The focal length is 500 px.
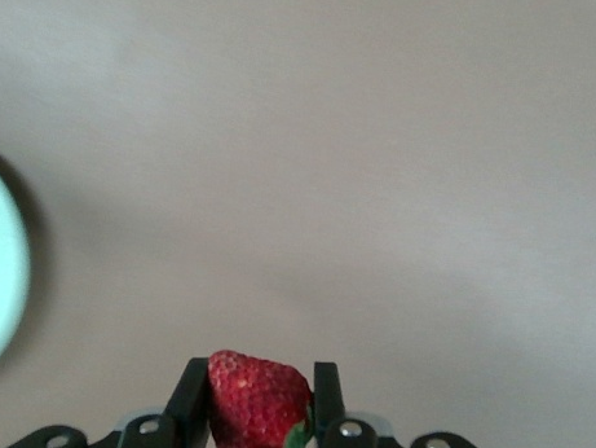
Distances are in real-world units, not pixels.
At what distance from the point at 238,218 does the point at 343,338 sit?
0.115 metres

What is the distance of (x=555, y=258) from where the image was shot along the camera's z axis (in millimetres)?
367

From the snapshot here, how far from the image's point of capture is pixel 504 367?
0.373m

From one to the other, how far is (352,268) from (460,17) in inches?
7.58

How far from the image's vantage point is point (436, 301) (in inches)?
14.40

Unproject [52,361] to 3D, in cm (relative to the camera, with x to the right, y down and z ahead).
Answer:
(-17.5, 9.8, 35.5)

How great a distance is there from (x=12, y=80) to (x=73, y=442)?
0.309 meters

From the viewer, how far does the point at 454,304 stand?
0.367 meters

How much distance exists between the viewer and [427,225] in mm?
361

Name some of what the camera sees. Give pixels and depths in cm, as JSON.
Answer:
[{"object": "strawberry", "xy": [257, 411], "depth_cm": 13.6}]

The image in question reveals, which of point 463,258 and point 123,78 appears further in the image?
point 463,258

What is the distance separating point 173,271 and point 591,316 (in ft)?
1.013

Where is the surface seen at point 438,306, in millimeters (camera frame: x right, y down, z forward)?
(103, 60, 366)

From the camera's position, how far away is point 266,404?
136 mm

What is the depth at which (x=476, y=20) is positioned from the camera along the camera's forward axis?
0.350 m

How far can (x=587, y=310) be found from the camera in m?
0.372
